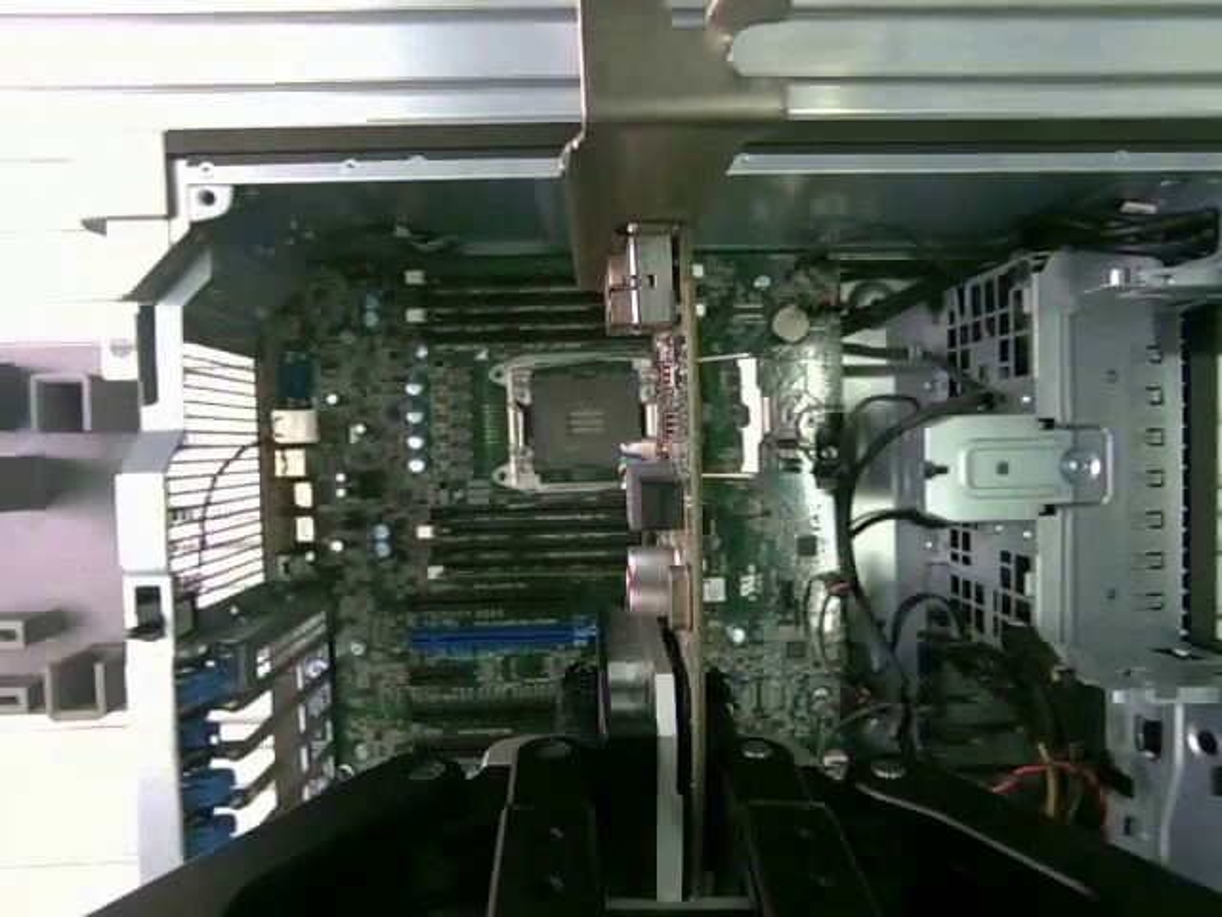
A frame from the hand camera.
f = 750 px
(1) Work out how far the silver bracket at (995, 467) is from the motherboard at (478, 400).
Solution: 259 millimeters.
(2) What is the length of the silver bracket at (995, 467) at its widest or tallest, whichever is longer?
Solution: 85 millimeters.
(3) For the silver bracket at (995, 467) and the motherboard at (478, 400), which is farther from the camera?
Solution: The motherboard.
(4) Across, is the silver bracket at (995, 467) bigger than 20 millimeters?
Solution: Yes.
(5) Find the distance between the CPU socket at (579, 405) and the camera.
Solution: 411 millimeters.
